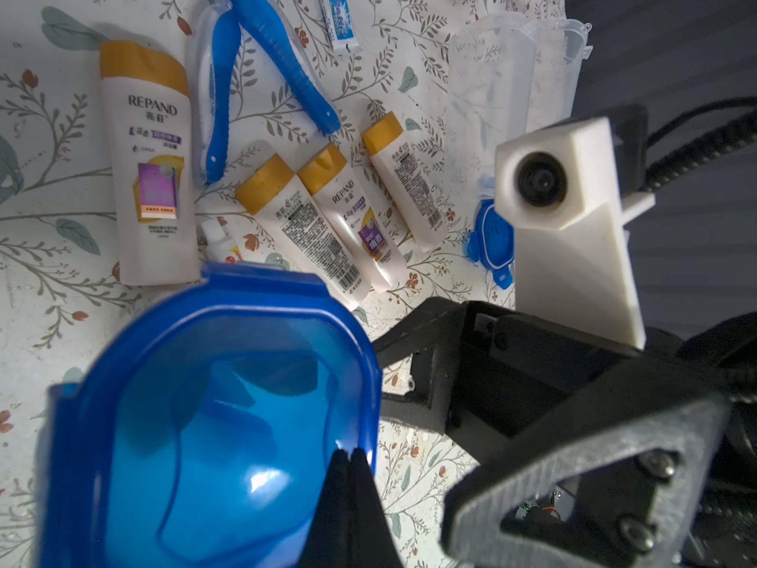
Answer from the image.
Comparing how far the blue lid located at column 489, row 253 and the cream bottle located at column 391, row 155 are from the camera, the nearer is the cream bottle.
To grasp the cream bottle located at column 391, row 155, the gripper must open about 1.4 inches.
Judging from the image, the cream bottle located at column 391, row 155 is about 4.6 inches long.
